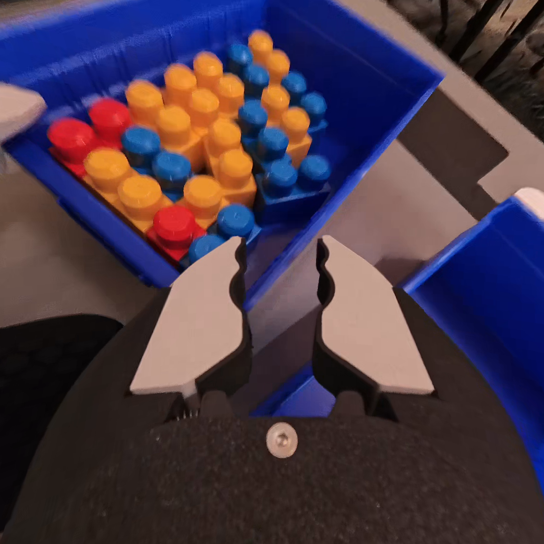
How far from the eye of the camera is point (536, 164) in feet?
1.112

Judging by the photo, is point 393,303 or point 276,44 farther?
point 276,44

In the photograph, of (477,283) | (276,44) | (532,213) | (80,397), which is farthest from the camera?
(276,44)

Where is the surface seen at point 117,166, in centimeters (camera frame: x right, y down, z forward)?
(-10.6, -7.4, 18.1)

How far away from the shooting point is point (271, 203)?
0.726 ft

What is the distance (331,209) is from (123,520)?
15.6cm

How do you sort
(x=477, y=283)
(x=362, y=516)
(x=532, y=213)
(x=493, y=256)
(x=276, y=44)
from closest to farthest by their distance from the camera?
(x=362, y=516) < (x=532, y=213) < (x=493, y=256) < (x=477, y=283) < (x=276, y=44)

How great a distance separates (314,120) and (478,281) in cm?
22.3

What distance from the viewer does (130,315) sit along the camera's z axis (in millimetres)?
234

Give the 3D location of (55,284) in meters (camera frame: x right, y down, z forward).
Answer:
(-0.186, 0.010, 0.235)

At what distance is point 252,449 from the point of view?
0.050 metres

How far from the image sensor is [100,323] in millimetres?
217

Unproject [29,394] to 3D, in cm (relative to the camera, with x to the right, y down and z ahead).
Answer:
(-16.8, 8.4, 19.5)

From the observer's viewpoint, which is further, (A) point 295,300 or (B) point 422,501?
(A) point 295,300

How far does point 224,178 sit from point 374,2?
480 mm

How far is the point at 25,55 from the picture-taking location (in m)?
0.161

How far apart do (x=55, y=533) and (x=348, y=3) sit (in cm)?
61.9

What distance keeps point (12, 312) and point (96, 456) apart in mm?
247

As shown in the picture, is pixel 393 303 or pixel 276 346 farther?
pixel 276 346

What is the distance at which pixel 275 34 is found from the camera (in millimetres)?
283

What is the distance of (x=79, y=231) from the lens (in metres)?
0.250

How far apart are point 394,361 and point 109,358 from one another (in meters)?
0.075

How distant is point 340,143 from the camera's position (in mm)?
310
